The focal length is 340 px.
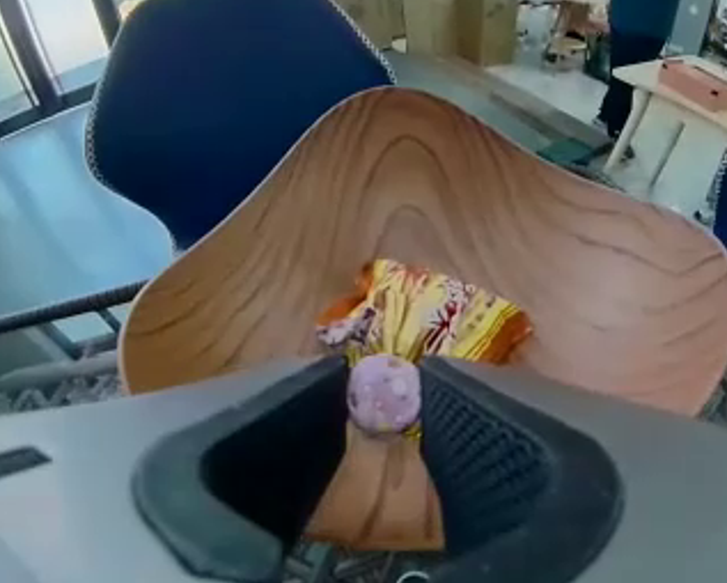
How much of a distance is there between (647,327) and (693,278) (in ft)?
0.093

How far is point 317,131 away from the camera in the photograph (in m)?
0.210

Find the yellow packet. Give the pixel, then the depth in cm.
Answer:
(425, 313), 16.4 cm

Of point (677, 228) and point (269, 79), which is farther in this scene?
point (269, 79)

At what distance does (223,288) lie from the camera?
175mm

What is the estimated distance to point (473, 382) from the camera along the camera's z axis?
9.4 centimetres

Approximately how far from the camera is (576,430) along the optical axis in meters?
0.068

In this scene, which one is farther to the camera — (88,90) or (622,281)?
(88,90)

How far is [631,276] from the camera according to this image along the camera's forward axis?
14.5 centimetres

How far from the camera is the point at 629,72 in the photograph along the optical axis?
2.935 ft

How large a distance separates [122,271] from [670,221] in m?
1.681

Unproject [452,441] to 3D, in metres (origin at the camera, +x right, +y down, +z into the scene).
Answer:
(0.025, 0.045, 0.101)

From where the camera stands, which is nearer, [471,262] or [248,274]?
[248,274]

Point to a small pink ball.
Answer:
(386, 393)

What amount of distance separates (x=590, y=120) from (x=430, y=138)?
2.611 meters

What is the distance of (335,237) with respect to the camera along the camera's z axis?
0.745 feet

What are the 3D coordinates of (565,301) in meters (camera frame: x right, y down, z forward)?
(0.110, 0.010, 0.177)

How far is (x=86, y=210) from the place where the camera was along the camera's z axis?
1590 mm

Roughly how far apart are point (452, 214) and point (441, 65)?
2.961m
